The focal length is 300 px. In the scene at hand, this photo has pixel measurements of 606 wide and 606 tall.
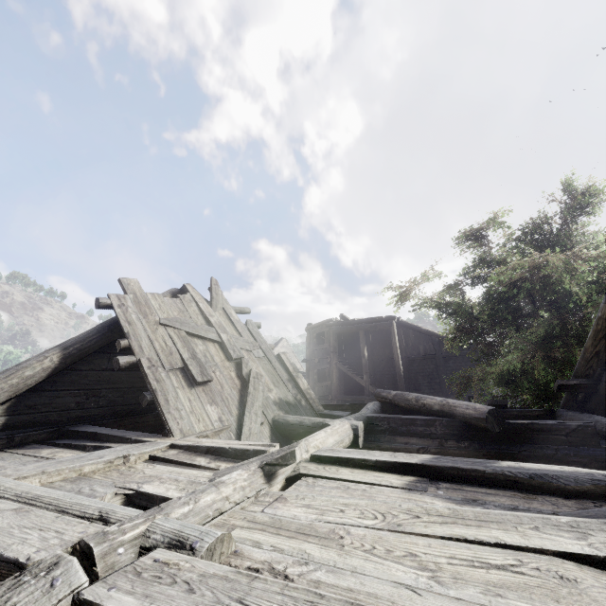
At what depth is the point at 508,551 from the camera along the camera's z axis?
1.63 metres

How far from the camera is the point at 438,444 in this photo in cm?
634

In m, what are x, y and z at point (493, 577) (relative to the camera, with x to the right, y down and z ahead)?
(0.92, 1.33, 1.47)

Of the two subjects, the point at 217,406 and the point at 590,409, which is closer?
the point at 217,406

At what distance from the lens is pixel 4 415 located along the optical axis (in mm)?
4676

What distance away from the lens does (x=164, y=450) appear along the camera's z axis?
416cm

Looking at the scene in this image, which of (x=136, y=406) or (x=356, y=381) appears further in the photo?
(x=356, y=381)

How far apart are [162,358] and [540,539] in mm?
5501

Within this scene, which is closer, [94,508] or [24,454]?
[94,508]

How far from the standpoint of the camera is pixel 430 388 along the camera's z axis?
2136 centimetres

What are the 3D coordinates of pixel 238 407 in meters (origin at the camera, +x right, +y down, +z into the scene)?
(-1.26, 2.04, 5.89)

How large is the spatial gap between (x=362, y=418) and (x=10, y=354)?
64.3 metres

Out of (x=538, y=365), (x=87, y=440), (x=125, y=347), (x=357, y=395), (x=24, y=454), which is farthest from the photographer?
(x=357, y=395)

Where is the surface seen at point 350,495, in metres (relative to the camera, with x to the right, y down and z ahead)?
(0.39, 1.58, 2.48)

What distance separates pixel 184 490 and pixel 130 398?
464 cm

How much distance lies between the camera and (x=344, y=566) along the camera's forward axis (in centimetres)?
155

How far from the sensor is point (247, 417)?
5.70 meters

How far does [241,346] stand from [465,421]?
5.12 meters

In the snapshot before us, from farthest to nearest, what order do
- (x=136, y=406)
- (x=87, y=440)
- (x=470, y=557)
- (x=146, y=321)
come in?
(x=136, y=406) → (x=146, y=321) → (x=87, y=440) → (x=470, y=557)

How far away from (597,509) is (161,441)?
4689 millimetres

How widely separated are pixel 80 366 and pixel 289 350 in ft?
85.1

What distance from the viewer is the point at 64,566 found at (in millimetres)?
1306

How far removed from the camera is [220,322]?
24.5 feet
